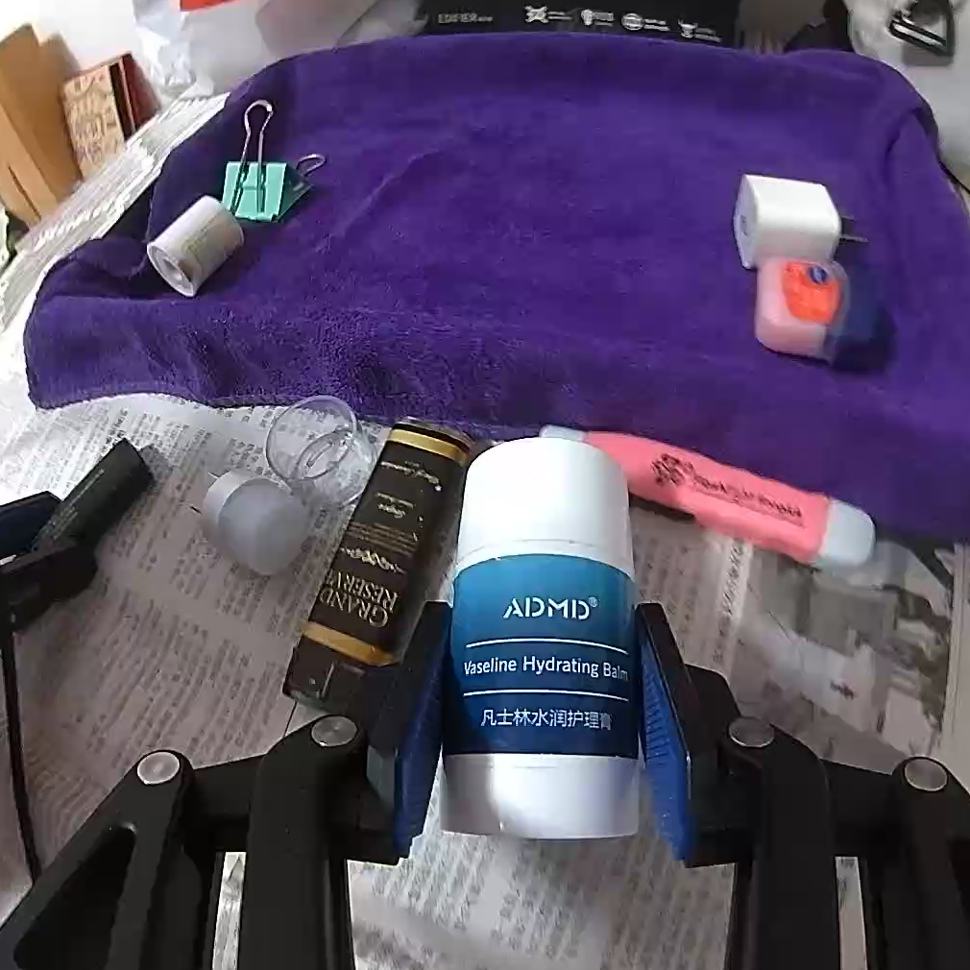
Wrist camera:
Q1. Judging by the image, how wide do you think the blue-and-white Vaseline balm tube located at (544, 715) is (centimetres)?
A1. Roughly 3 centimetres

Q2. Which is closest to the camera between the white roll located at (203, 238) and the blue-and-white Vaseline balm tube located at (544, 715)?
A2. The blue-and-white Vaseline balm tube

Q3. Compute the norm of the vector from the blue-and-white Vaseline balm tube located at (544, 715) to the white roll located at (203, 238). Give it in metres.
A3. Roughly 0.21 metres

